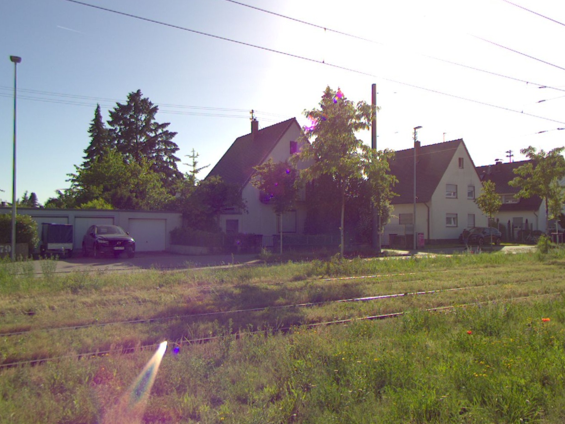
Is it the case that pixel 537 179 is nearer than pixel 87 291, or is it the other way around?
pixel 87 291

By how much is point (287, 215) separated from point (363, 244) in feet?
26.9

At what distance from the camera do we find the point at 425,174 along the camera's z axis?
4456 centimetres

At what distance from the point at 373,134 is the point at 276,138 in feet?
22.9

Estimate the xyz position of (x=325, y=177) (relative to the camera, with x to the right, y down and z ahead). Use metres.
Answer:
(2.90, -2.29, 30.97)

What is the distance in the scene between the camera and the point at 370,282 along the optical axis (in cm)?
1047

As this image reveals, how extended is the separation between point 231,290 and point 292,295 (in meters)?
1.20

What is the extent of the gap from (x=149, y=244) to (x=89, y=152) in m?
23.6

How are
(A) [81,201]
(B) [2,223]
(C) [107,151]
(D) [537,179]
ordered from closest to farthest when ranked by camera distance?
(B) [2,223]
(D) [537,179]
(A) [81,201]
(C) [107,151]

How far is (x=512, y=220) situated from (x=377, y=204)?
104 feet

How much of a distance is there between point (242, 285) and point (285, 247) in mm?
13877

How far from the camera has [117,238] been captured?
69.0 feet

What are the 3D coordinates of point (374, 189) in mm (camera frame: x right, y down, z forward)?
(5467, -1297, 27262)

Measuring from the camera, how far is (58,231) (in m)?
21.5

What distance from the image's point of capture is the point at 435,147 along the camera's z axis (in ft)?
151

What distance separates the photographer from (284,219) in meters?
33.4

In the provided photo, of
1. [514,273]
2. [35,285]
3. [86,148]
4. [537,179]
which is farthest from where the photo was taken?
[86,148]

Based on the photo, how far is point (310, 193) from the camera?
3238cm

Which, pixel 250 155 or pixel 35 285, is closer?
pixel 35 285

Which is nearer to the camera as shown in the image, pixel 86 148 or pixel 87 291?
pixel 87 291

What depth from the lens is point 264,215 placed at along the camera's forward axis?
32473 millimetres

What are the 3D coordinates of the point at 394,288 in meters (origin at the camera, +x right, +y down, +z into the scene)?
(2.44, 1.60, 9.96)

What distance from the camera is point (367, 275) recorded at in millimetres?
11739
